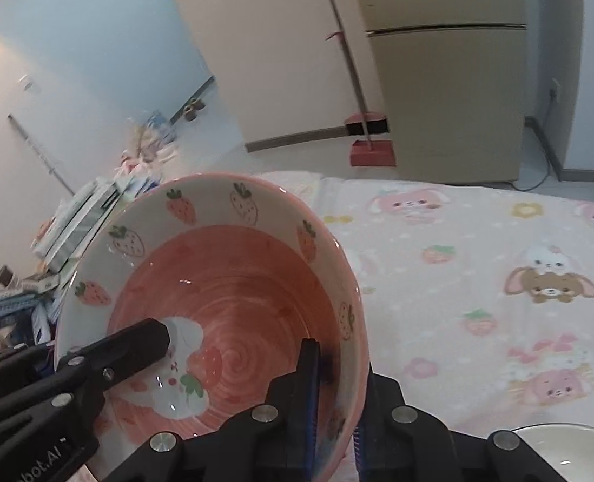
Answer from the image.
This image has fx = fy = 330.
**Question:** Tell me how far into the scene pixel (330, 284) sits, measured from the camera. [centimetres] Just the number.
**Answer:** 10.2

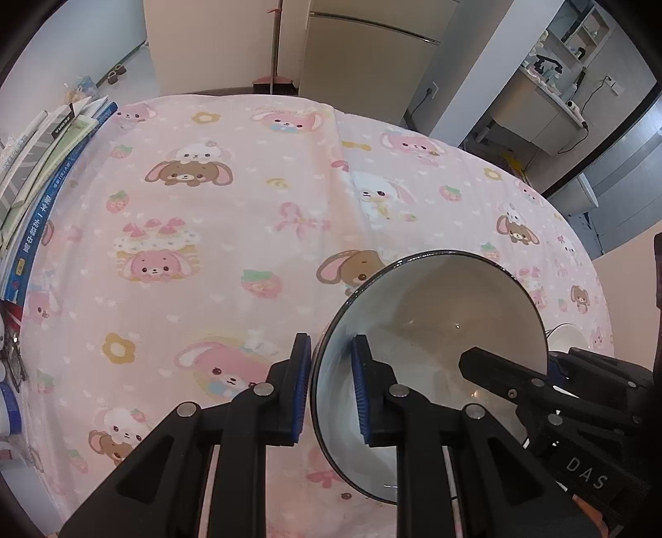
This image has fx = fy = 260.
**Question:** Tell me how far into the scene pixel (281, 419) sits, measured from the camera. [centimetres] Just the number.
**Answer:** 6.9

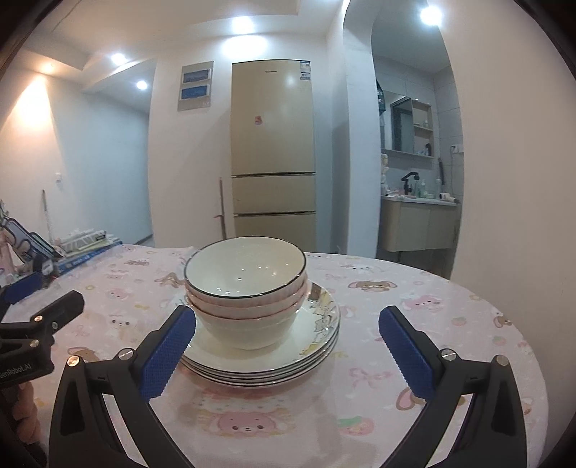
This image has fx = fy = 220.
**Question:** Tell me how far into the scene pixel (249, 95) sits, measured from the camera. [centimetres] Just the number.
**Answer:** 115.6

